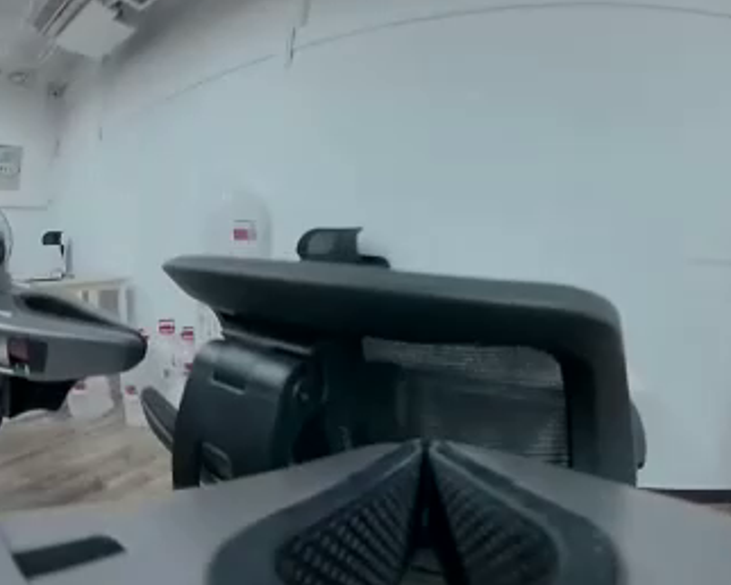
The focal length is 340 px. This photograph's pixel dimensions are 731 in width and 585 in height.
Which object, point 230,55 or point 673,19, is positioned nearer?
point 673,19

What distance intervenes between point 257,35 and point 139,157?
4.709 feet

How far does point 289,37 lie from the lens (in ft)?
5.660

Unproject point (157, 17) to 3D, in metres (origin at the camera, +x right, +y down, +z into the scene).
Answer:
(-2.063, -2.478, 2.442)

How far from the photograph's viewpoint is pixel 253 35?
73.43 inches

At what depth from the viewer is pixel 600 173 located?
1.073 metres

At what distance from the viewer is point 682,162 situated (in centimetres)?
90.2

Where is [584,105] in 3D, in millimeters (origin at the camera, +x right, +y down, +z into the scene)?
(863, -765, 1066)

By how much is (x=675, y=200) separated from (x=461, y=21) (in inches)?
49.24

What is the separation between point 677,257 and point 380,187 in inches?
51.91

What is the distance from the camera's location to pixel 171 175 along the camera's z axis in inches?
90.11

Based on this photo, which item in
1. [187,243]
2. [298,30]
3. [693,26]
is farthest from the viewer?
[187,243]

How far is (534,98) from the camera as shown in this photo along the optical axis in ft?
3.805

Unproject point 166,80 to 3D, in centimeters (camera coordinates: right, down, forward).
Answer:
(-165.3, -163.6, 231.3)

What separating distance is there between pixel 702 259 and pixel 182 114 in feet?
10.402

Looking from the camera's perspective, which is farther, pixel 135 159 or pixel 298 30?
pixel 135 159

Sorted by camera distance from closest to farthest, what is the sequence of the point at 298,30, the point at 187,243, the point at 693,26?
the point at 693,26
the point at 298,30
the point at 187,243

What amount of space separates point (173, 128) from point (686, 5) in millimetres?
3182

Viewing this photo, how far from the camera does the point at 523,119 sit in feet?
3.918

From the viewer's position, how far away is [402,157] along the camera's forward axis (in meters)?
1.468

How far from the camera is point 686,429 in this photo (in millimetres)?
982

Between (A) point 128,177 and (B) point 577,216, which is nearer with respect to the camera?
(B) point 577,216

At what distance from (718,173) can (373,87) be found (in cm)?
159.8
